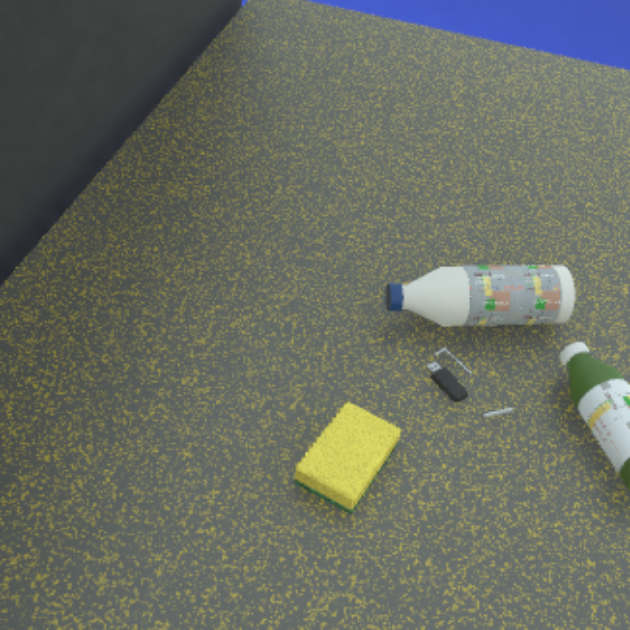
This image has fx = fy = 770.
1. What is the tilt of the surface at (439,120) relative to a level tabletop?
Roughly 0°
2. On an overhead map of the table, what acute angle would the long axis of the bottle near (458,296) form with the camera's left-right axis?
Roughly 7°
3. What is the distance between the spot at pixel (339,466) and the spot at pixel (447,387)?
Roughly 6 inches
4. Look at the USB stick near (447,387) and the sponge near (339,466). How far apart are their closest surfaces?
Roughly 3 inches
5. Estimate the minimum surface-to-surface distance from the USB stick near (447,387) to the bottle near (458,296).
Roughly 2 inches
